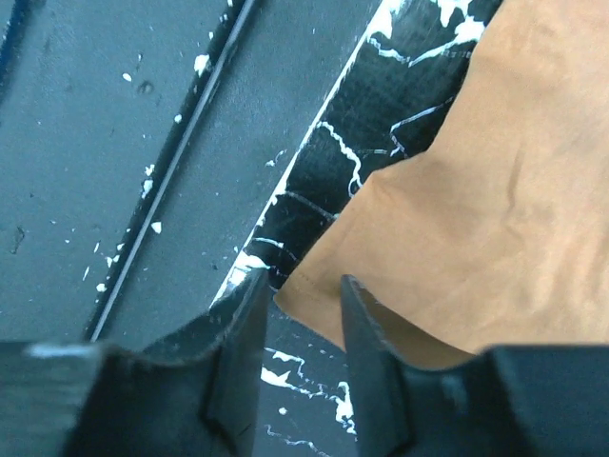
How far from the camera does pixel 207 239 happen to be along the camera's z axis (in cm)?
15.3

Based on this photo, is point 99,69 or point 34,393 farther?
point 99,69

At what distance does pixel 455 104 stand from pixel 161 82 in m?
0.10

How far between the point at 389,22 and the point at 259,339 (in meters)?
0.11

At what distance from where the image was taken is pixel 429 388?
47mm

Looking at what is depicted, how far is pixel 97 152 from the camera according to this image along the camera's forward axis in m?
0.14

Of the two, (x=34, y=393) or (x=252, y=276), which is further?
(x=252, y=276)

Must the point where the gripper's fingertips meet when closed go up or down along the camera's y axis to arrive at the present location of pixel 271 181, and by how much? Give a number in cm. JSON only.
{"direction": "up", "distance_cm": 3.9}

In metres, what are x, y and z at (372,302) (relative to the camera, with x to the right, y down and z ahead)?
(0.019, 0.020, 0.110)

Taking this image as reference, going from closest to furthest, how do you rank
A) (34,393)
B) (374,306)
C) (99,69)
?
(34,393) → (374,306) → (99,69)

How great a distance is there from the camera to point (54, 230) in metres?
0.15

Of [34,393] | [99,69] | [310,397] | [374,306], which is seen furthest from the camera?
[310,397]

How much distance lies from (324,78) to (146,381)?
119 mm

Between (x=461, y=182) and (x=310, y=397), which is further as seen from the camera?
(x=310, y=397)

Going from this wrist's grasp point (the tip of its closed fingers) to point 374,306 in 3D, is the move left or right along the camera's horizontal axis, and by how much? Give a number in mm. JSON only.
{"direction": "right", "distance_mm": 21}

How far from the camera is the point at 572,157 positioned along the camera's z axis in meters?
0.14

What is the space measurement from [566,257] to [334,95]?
112 millimetres

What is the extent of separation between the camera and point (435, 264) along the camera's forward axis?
14.8 centimetres

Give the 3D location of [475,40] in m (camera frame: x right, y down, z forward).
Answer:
(0.057, -0.066, 0.127)

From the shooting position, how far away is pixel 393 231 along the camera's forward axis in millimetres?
144

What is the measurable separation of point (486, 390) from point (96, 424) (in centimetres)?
3.4

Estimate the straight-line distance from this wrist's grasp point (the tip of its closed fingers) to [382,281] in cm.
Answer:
3.1

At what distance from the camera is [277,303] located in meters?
0.16

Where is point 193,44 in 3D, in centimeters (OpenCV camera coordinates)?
(-3.9, -6.5, 12.7)

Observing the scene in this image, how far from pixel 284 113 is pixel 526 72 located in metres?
0.09

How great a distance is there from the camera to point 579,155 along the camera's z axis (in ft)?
0.45

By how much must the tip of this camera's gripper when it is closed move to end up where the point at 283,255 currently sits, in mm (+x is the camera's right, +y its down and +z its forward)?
(-8, -10, 3)
